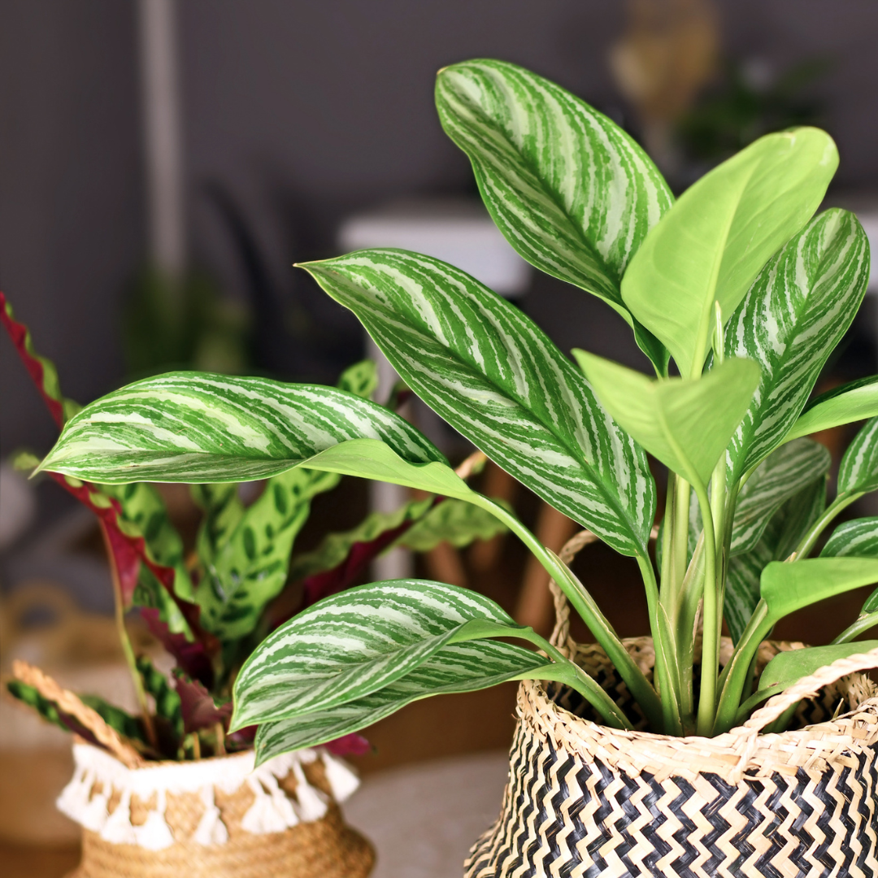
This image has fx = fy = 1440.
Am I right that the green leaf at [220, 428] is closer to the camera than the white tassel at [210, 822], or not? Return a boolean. True
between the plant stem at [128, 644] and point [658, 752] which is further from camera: Between the plant stem at [128, 644] and point [658, 752], the more distant from the lens is the plant stem at [128, 644].
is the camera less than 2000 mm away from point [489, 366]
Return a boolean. True
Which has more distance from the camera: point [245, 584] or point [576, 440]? Measured from the camera, the farther of point [576, 440] and point [245, 584] is point [245, 584].
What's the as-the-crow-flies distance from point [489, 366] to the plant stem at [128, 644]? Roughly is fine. distance from point [489, 366] to the plant stem at [128, 644] is roughly 327 mm
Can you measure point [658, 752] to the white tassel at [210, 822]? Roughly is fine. The distance separating point [658, 752] and the white tassel at [210, 822] is roughly 294 mm.
